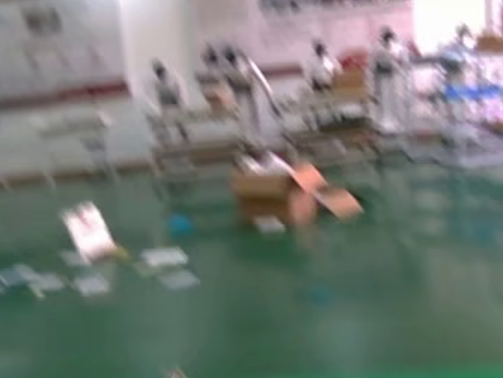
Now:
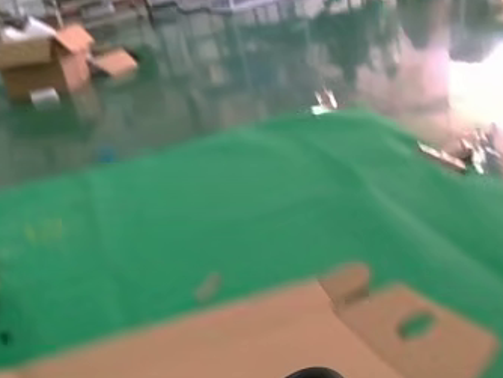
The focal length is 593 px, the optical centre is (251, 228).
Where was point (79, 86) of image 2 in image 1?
[303, 221]
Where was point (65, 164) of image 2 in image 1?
[280, 297]
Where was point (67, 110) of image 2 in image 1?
[286, 241]
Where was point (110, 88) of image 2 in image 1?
[331, 225]
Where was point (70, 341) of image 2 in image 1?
out of view
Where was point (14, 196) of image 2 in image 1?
out of view
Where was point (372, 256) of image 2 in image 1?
out of view
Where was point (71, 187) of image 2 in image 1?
out of view
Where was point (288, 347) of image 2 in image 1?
out of view
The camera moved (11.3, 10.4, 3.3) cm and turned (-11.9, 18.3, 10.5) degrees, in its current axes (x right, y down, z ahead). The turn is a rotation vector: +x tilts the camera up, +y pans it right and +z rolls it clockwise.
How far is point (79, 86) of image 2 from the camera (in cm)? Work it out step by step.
In image 1: (303, 221)
Lens distortion: small
Corrected for the turn = (303, 221) rotated by (11.9, -18.3, -10.5) degrees = (96, 102)
Disparity in x = 96 - 79 = 17 px
Pixels from centre = 96 - 251 = -155 px
Depth = (focal length * move right - pixels from centre * move ahead) / disparity = (593 * 11.3 - (-155) * 3.3) / 17 = (6700.9 - (-511.5)) / 17 = 7212.4 / 17 = 424.3 cm
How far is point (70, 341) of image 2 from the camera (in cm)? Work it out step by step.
In image 1: out of view, so can't triangulate
Depth by eye: about 46.3 cm
